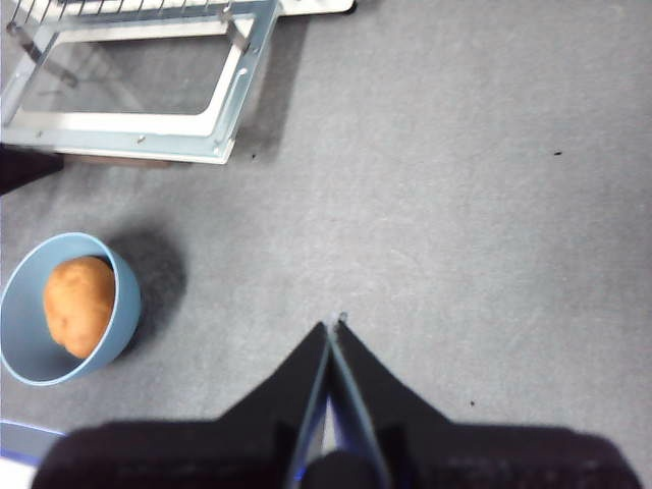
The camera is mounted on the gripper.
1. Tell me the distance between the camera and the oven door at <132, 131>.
Somewhere near 38.4 cm.
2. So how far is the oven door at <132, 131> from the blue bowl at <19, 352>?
The distance is about 20.1 cm.
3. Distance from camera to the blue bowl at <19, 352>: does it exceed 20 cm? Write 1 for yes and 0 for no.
1
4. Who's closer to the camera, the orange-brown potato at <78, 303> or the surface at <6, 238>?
The nearer one is the orange-brown potato at <78, 303>.
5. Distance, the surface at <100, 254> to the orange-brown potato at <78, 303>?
Roughly 5.3 cm.
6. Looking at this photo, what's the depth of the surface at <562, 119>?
It's roughly 33.7 cm from the lens.
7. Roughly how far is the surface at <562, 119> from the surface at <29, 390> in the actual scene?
Roughly 50.1 cm.
